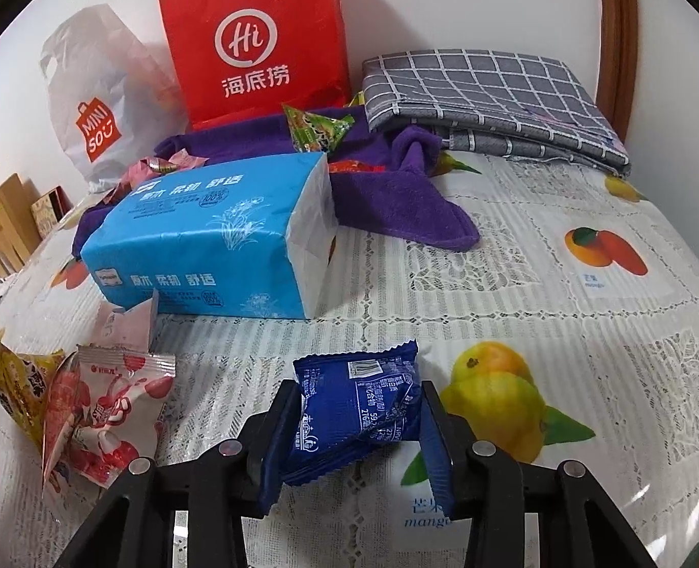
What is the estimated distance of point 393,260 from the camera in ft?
0.612

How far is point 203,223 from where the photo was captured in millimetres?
133

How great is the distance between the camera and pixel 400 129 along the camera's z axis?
0.284m

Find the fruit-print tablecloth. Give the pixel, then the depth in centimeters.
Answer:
[580, 349], 12.6 centimeters

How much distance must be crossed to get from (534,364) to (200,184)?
200mm

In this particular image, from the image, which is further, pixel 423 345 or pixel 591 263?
pixel 591 263

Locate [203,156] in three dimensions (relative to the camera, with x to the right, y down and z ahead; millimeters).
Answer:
(-199, -177, 370)

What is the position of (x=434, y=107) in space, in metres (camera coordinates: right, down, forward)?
(0.084, -0.181, 0.273)

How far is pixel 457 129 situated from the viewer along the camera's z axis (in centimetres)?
27.9

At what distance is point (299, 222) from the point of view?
0.139m

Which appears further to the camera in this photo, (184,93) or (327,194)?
(184,93)

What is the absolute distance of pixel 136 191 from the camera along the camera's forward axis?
183 millimetres

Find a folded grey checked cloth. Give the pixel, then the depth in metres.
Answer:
[494,95], 0.319 metres

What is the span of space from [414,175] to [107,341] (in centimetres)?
20.8

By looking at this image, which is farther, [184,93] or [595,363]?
[184,93]

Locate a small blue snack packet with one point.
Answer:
(361, 410)

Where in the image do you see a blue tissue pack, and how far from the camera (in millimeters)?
(209,247), 134 millimeters

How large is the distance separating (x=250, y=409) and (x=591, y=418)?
155mm

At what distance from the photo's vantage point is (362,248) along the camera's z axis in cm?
19.7

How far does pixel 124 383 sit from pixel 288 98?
37.0cm

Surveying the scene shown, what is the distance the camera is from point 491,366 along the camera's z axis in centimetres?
12.8
